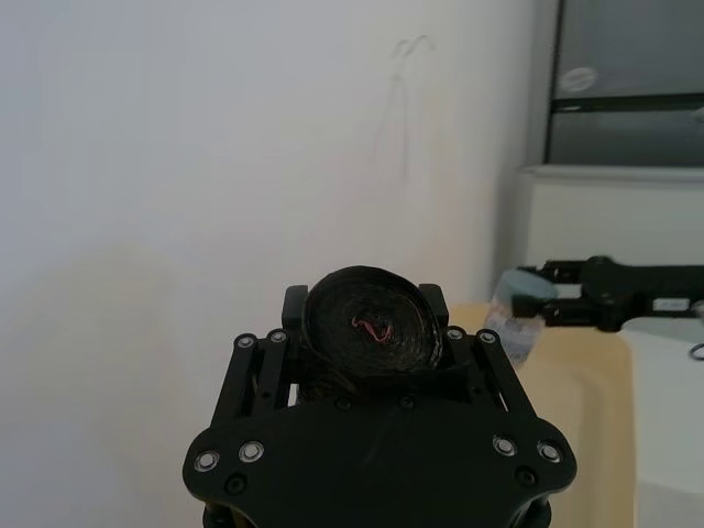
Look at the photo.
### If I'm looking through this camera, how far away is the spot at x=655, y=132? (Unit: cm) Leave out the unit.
117.7

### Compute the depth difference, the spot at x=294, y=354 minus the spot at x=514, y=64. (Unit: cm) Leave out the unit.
-71.8

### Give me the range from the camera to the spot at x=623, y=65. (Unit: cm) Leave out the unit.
116.6

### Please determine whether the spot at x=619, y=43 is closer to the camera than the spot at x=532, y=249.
no

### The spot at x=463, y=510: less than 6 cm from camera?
no

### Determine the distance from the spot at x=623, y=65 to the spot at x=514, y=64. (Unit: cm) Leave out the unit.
53.2

